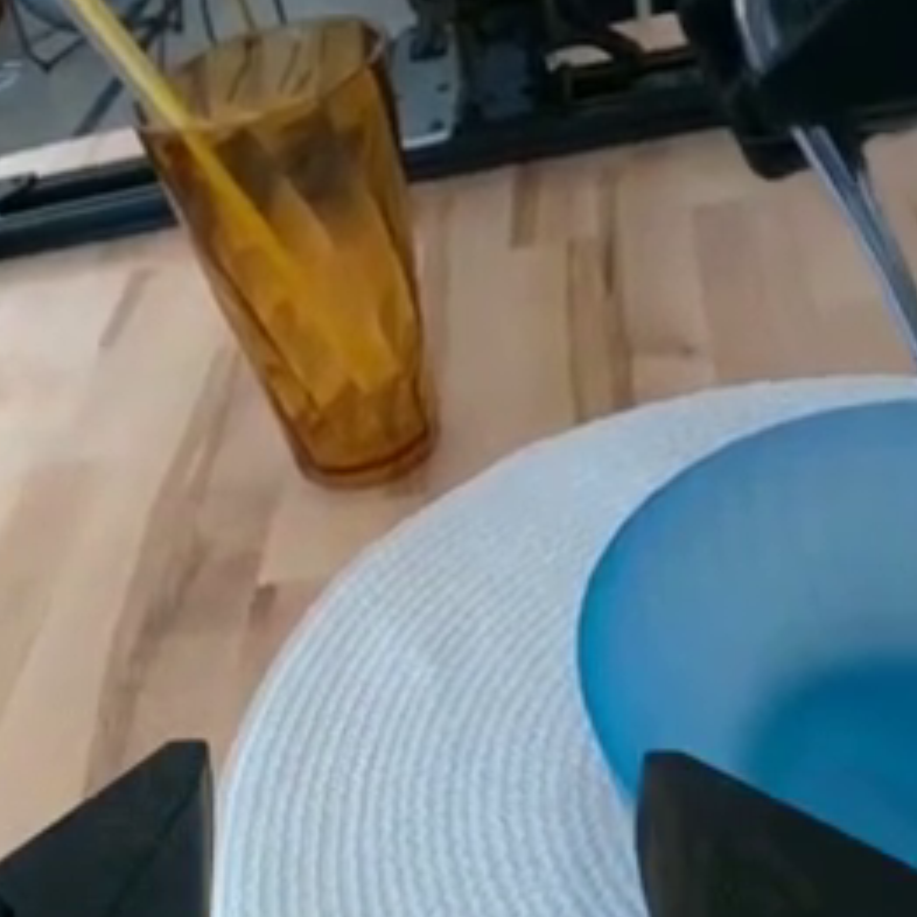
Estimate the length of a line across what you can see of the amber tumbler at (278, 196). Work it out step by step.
Real span: about 17.0 cm
Opposite edges: (253, 32), (324, 482)
Span in pixels = sqrt((324 - 253)^2 + (482 - 32)^2) = 456 px
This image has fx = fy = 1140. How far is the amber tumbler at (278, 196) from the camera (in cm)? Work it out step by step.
Distance = focal length * real span / span in pixels = 1140 * 17.0 / 456 = 42.5 cm
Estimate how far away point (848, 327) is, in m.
0.475
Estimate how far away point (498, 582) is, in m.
0.414
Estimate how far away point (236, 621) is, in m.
0.434
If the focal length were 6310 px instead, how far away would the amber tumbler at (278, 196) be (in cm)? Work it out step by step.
Distance = focal length * real span / span in pixels = 6310 * 17.0 / 456 = 235.2 cm
